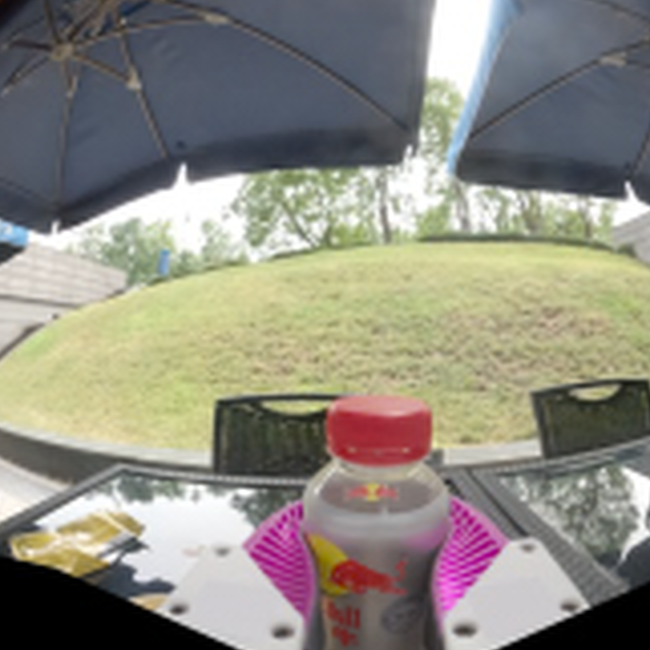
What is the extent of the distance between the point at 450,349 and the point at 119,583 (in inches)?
130.20

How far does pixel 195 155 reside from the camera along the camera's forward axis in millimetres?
1770

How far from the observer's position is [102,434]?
278.9 centimetres

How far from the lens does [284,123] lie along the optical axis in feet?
5.194

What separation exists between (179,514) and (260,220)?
450.5cm

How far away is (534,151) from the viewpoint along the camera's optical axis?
1517 millimetres

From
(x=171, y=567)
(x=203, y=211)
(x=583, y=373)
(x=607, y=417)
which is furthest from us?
(x=203, y=211)

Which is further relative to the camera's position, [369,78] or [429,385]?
[429,385]

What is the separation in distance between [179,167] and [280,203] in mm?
2843

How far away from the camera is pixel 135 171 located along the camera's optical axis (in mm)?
1830

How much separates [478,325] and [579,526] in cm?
332.8

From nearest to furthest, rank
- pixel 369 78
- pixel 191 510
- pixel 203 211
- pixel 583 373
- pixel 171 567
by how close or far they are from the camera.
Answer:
1. pixel 171 567
2. pixel 191 510
3. pixel 369 78
4. pixel 583 373
5. pixel 203 211

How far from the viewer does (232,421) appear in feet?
3.094

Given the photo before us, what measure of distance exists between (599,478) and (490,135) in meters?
1.685

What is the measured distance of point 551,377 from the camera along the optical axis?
279.3 cm

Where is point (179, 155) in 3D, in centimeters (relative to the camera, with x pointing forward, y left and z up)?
(175.9, 87.1, 99.1)

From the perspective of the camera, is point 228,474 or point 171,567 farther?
point 228,474

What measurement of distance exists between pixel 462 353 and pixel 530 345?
748 mm

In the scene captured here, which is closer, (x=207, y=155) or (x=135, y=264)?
(x=207, y=155)

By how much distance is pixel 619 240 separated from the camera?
3.600m

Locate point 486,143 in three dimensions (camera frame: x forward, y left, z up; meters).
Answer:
(1.549, -0.815, 0.986)

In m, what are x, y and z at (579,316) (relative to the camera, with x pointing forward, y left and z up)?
(3.239, -2.842, 0.145)

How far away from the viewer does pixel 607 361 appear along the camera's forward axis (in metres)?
2.780
